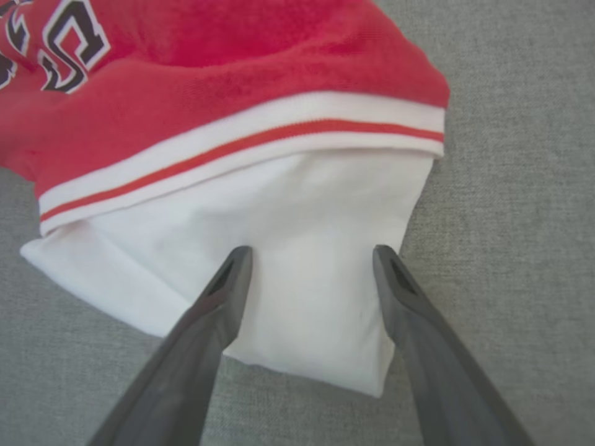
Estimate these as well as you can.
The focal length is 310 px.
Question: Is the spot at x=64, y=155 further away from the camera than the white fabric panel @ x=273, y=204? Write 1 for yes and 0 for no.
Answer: 1

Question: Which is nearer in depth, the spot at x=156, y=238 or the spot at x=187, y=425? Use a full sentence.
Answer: For the spot at x=156, y=238 versus the spot at x=187, y=425, closer to the camera is the spot at x=187, y=425.

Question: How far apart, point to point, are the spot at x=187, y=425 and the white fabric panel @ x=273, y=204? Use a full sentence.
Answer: The Euclidean distance from the spot at x=187, y=425 to the white fabric panel @ x=273, y=204 measures 5.9 centimetres.

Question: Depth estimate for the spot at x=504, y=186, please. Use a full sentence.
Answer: The estimated depth of the spot at x=504, y=186 from the camera is 9.7 centimetres.

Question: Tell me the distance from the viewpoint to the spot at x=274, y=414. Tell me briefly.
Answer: The spot at x=274, y=414 is at a depth of 10.0 centimetres.

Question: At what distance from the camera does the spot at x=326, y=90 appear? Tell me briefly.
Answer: The depth of the spot at x=326, y=90 is 8.4 centimetres.

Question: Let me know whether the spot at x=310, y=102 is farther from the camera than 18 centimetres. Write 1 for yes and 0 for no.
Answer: 0

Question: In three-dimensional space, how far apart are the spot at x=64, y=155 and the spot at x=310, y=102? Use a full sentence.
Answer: The Euclidean distance from the spot at x=64, y=155 to the spot at x=310, y=102 measures 9.5 centimetres.

